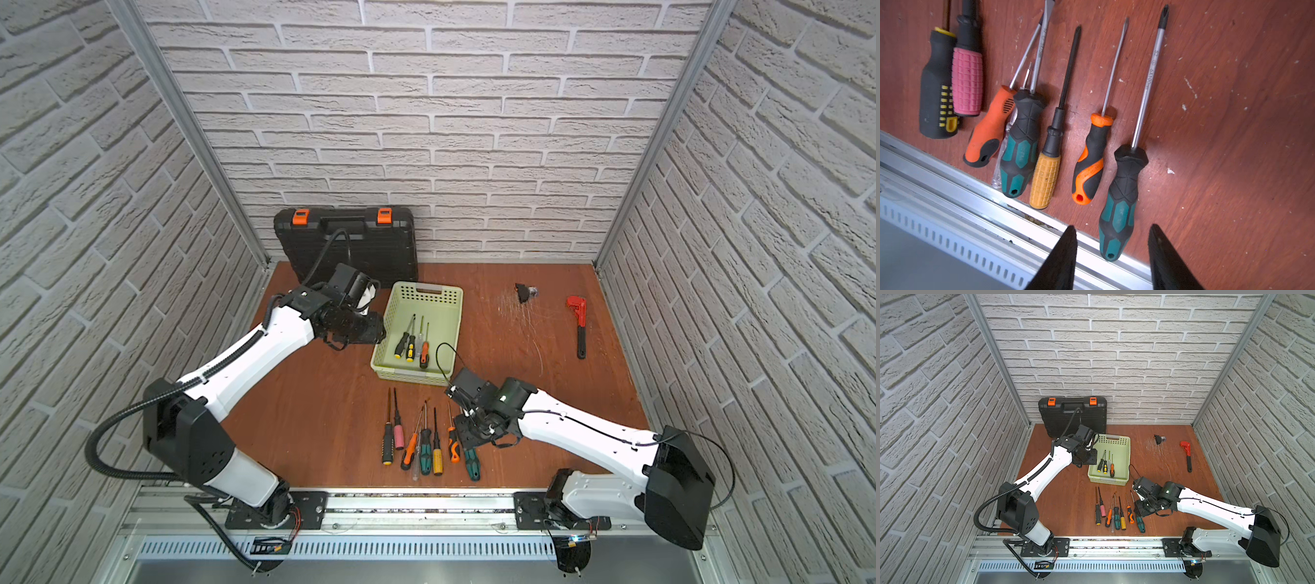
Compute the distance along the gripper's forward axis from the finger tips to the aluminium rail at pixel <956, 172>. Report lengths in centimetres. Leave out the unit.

10.0

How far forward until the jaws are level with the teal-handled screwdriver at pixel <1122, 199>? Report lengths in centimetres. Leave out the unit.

4.7

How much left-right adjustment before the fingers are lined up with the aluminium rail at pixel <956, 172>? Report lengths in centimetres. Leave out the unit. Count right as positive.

-18.8

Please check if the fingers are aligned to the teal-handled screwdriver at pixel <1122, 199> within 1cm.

no

